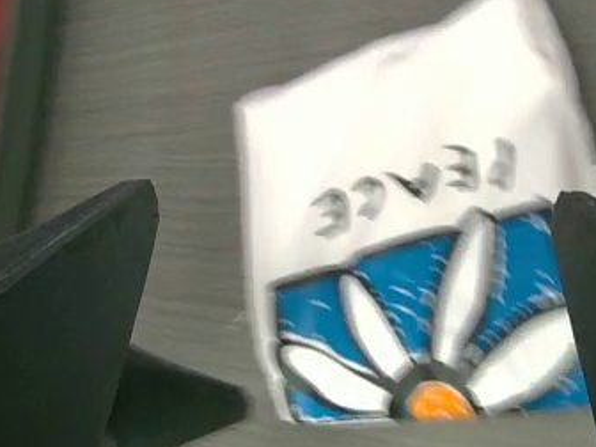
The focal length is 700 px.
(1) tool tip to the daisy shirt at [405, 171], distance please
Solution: Approximately 10.5 in.
